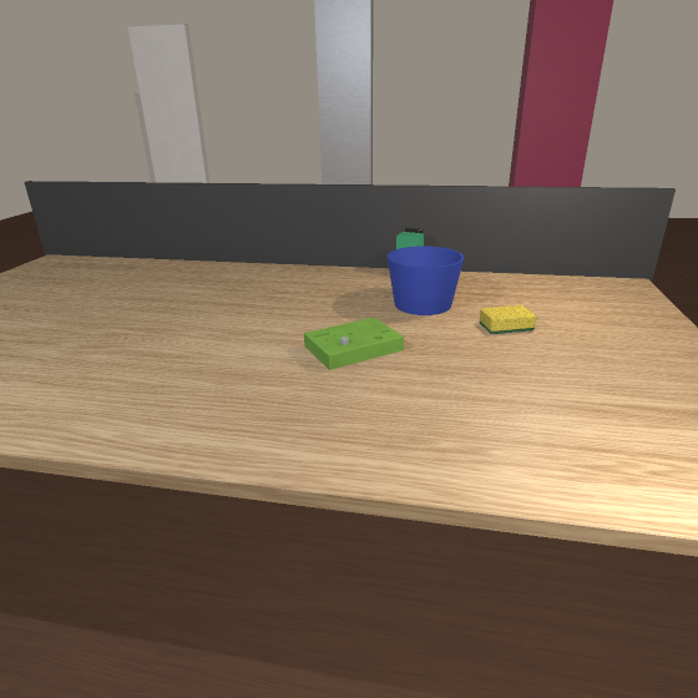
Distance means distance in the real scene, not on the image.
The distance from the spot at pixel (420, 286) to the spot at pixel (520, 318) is 0.23m.
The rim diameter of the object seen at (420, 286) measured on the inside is 0.17m.
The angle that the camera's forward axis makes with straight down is 64 deg.
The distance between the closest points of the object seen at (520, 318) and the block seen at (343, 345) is 0.21m.
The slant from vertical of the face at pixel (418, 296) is 10 deg.
